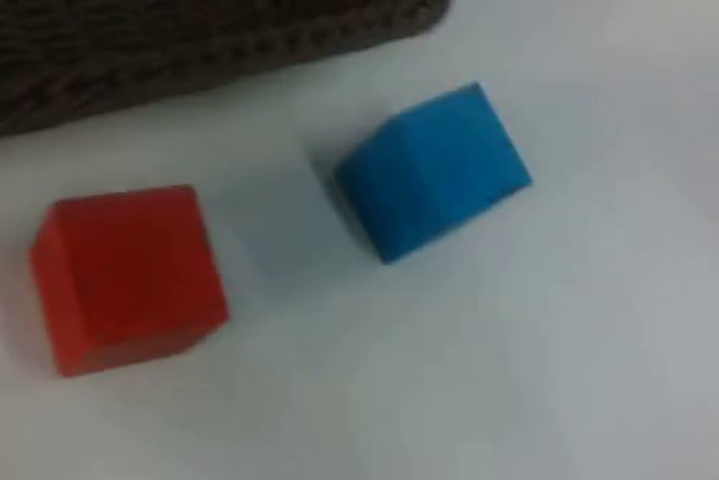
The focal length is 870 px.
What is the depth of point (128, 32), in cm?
34.6
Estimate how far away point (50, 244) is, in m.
0.287
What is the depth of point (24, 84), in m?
0.266
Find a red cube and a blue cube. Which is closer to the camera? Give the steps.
Red cube: pixel (123, 262), depth ≈ 28.0 cm
Blue cube: pixel (442, 163), depth ≈ 34.5 cm
Compare the depths: 28.0 < 34.5
Closer to the camera: red cube
